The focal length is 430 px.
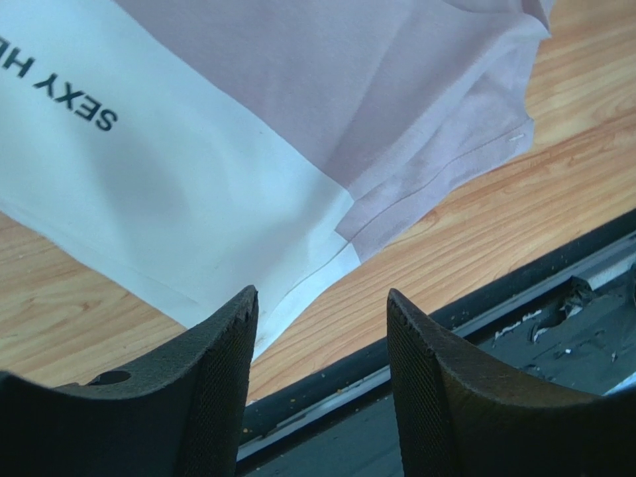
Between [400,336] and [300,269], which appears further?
[300,269]

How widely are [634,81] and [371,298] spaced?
8.17 inches

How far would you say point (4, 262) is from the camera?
5.90 inches

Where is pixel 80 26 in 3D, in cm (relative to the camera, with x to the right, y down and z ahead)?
(-7.6, -6.8, 13.8)

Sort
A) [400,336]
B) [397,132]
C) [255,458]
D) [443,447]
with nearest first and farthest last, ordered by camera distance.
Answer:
[443,447]
[400,336]
[397,132]
[255,458]

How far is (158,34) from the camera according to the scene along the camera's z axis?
0.486 ft

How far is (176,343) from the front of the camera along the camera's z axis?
9.5 centimetres

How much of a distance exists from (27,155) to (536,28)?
22.9cm

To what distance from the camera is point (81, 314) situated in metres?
0.166

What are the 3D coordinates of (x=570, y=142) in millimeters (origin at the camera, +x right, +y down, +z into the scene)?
(147, -56, 247)

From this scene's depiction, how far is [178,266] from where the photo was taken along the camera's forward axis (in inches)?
6.91

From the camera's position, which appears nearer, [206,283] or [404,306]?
[404,306]

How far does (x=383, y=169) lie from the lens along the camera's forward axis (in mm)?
201

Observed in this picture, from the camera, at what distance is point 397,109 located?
19.4cm

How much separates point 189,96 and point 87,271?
76 mm

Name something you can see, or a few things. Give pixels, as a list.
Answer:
- cream band [142,199]

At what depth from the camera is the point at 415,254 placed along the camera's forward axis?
225mm

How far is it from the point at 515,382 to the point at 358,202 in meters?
0.136
